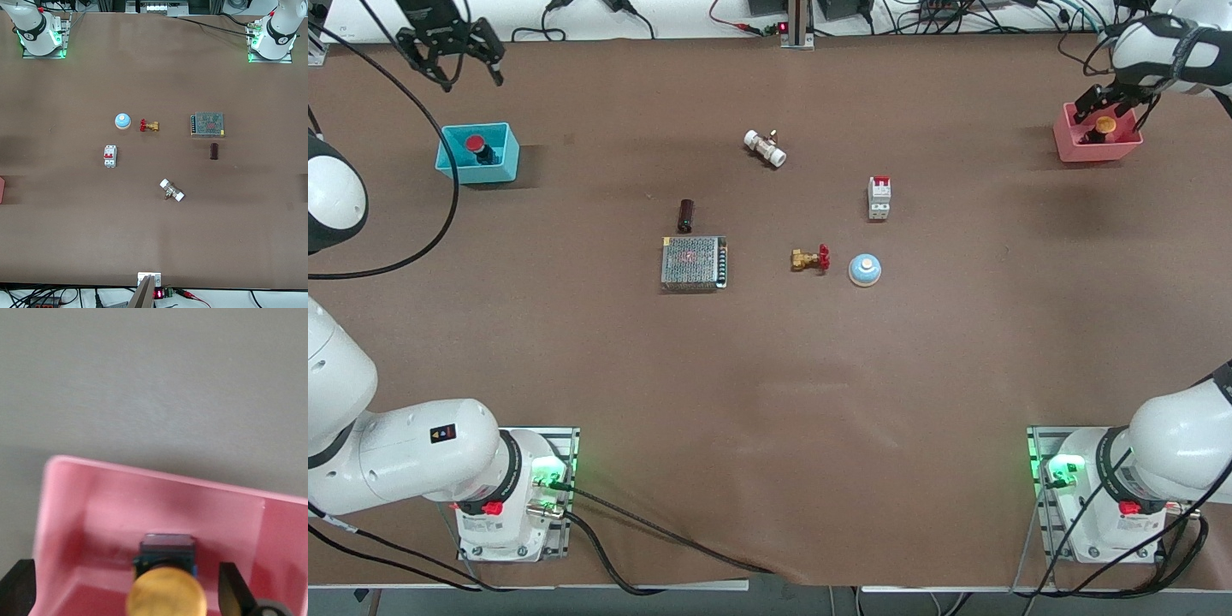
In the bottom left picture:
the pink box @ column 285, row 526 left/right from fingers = right: 9.5 cm
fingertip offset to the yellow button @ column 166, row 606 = right: 1.8 cm, down: 1.1 cm and back: 1.6 cm
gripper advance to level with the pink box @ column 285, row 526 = 3.1 cm
